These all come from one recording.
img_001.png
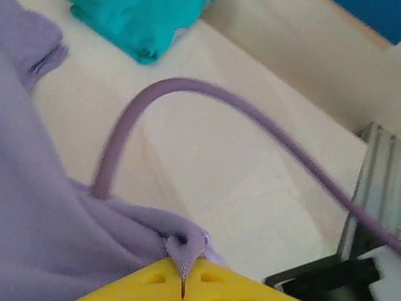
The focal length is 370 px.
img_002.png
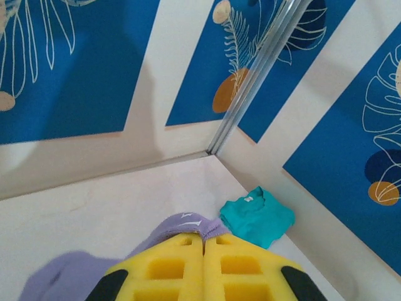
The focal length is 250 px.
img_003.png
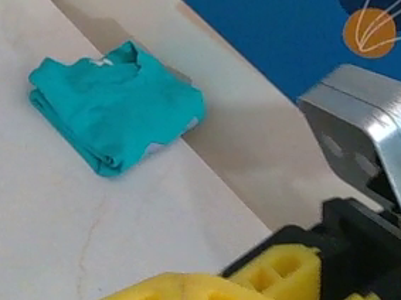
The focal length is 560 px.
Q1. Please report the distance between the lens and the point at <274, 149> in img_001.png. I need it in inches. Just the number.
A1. 20.9

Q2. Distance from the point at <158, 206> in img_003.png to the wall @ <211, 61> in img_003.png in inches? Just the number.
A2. 9.1

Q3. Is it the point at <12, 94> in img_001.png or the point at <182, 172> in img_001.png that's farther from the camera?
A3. point at <182, 172> in img_001.png

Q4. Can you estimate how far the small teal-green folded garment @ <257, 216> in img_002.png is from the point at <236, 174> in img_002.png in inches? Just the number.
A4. 9.4

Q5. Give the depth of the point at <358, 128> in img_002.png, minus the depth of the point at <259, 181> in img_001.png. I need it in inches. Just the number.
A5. 4.6

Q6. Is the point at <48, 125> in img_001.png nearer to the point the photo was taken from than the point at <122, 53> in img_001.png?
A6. yes

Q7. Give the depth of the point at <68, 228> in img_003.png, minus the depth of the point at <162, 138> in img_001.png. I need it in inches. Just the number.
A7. 3.5

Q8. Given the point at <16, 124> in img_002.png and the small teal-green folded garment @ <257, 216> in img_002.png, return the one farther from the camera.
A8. small teal-green folded garment @ <257, 216> in img_002.png

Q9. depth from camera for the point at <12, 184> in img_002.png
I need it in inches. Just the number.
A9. 19.1

